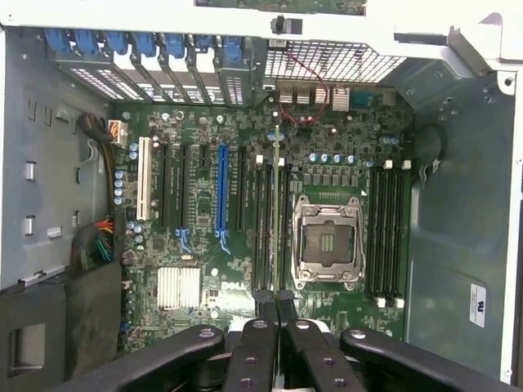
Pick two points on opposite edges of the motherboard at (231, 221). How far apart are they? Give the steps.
Actual size ≈ 30.6 cm
Edges: (126, 227), (408, 213)
Size in the image = sqrt((408 - 126)^2 + (227 - 213)^2) = 282 px
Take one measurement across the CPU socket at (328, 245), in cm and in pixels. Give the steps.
Actual size ≈ 8.4 cm
Edges: (328, 205), (328, 282)
Size in the image = 282 - 205 = 77 px
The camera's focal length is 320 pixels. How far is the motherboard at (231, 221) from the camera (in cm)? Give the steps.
Depth = focal length * actual size / size in the image = 320 * 30.6 / 282 = 34.7 cm
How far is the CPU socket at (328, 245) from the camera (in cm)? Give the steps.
Depth = focal length * actual size / size in the image = 320 * 8.4 / 77 = 34.9 cm
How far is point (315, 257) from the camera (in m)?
0.350
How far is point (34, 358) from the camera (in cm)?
21.9
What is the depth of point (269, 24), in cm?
19.7
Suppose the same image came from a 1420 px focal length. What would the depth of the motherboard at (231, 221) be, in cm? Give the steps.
Depth = focal length * actual size / size in the image = 1420 * 30.6 / 282 = 154.1 cm
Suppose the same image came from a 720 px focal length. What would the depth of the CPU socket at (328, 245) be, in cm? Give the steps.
Depth = focal length * actual size / size in the image = 720 * 8.4 / 77 = 78.5 cm
